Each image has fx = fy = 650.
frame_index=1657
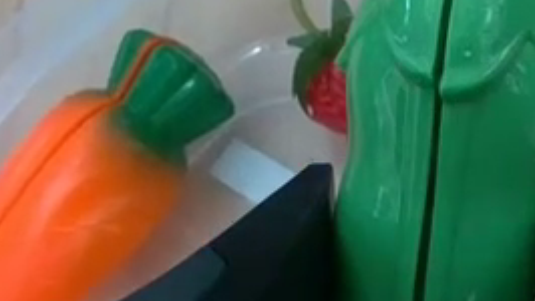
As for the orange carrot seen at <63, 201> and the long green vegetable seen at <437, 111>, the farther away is the orange carrot.
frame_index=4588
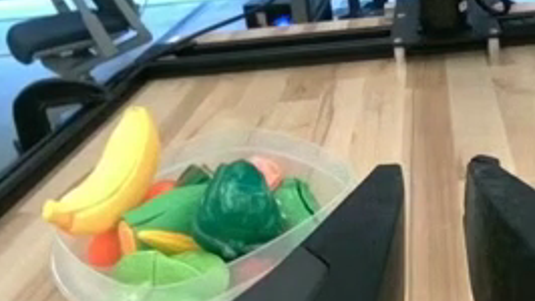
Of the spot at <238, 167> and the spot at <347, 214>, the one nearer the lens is the spot at <347, 214>.
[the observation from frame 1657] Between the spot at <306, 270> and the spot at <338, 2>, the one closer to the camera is the spot at <306, 270>.
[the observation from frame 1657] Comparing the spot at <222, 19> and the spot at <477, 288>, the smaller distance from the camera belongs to the spot at <477, 288>.
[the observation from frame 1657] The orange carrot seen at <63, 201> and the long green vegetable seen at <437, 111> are four inches apart.
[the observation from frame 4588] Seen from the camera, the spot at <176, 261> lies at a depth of fourteen inches.
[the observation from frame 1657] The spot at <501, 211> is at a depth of three inches.
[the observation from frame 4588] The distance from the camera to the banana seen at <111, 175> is seventeen inches.
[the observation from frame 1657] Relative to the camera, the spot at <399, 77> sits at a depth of three inches.
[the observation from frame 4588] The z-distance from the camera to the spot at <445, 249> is sixteen inches.
